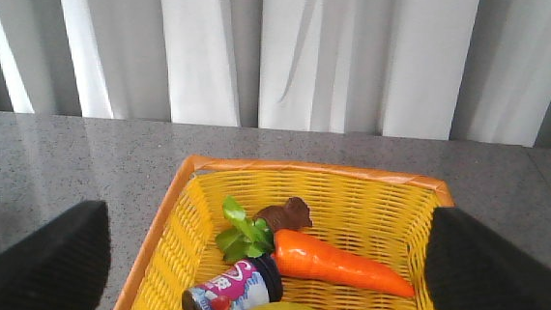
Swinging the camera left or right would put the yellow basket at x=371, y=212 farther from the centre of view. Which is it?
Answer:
left
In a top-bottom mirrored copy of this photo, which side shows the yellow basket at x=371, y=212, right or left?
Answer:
right
